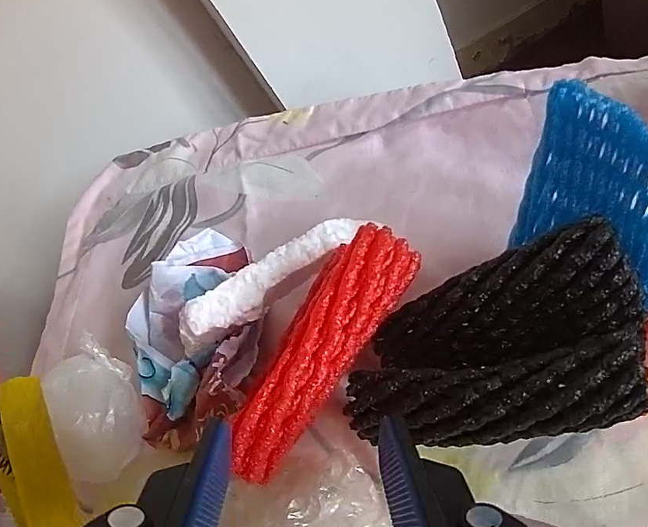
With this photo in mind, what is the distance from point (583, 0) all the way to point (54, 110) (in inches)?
46.84

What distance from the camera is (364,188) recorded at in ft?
0.787

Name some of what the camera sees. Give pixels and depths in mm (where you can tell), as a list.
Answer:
- white foam strip [270, 275]: 182 mm
- blue foam net [612, 182]
- red foam net [325, 336]
- black foam net [511, 344]

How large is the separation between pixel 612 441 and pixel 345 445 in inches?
3.89

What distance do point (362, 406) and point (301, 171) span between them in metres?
0.149

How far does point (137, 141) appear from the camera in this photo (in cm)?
65.5

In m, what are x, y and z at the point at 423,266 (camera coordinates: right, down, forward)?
(0.043, 0.001, 0.203)

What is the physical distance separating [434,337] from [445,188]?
0.331 feet

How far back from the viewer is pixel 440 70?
67.9 cm

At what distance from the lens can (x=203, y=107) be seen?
2.211 ft

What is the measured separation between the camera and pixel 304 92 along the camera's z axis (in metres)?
0.608

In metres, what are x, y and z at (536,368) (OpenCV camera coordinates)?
(0.055, 0.026, 0.112)

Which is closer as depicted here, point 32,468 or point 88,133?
point 32,468

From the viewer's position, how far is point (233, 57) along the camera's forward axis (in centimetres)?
64.5

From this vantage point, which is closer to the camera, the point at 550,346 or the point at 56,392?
the point at 550,346

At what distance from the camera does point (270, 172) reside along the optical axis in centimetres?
26.5

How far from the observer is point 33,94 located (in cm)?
53.3
